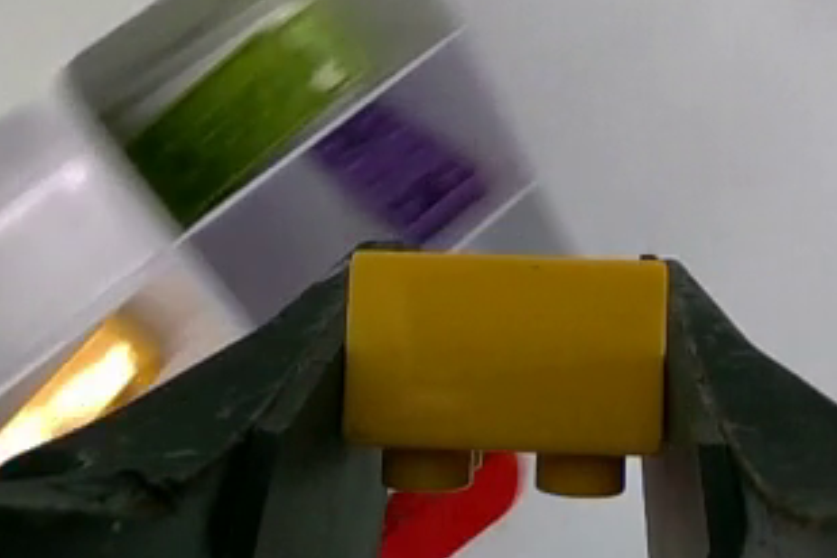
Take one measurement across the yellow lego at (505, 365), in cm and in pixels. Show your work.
Physical size ≈ 1.9 cm
Opposite edges: (502, 448), (509, 259)
Apparent size = √((509 − 502)² + (448 − 259)²) = 189 px
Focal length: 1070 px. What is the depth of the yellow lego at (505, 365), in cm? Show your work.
Depth = focal length × physical size ÷ apparent size = 1070 × 1.9 ÷ 189 = 10.8 cm
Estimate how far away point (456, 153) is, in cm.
35.3
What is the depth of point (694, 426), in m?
0.087
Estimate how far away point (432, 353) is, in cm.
11.0
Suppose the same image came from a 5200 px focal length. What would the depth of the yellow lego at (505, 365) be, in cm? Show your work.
Depth = focal length × physical size ÷ apparent size = 5200 × 1.9 ÷ 189 = 52.3 cm
